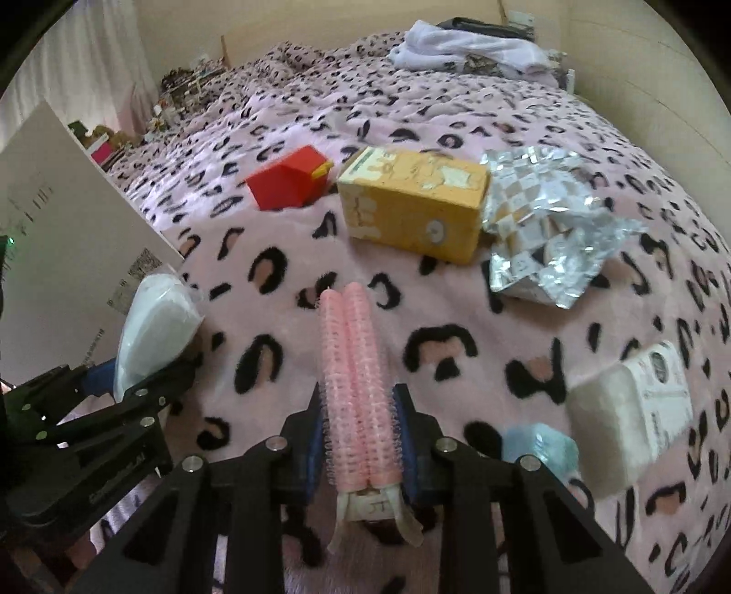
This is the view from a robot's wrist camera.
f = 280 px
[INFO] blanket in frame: yes
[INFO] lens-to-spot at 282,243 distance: 18.7 cm
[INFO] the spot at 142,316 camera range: 11.4 cm
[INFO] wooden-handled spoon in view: no
